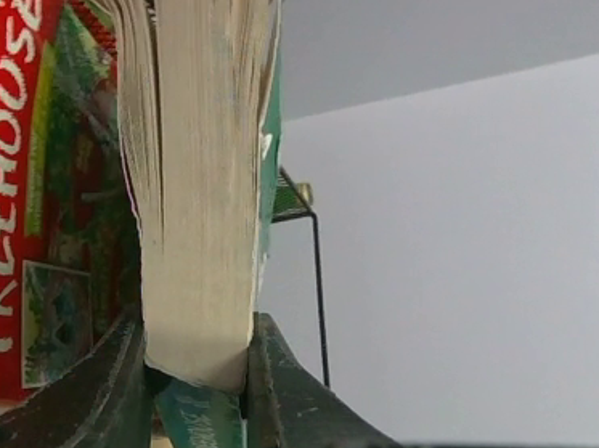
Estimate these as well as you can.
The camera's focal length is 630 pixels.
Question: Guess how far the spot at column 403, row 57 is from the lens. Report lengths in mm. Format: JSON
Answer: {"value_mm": 783}

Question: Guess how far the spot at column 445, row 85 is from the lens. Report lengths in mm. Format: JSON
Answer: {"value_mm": 850}

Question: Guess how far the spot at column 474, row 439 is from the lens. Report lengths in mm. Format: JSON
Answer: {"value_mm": 735}

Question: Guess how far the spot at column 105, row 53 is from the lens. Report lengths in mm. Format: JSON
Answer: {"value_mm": 233}

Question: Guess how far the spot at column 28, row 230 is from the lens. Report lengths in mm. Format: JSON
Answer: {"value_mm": 183}

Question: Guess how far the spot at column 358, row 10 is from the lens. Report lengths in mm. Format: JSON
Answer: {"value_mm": 691}

